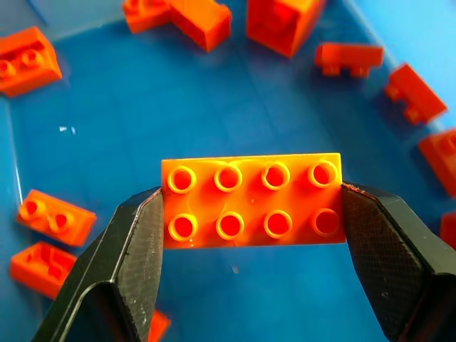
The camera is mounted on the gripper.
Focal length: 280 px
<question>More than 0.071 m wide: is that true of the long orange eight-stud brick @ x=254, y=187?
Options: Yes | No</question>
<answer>No</answer>
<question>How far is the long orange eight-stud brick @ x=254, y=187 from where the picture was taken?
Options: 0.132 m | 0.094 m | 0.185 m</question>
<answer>0.094 m</answer>
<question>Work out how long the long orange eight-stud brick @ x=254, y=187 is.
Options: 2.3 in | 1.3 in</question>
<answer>2.3 in</answer>
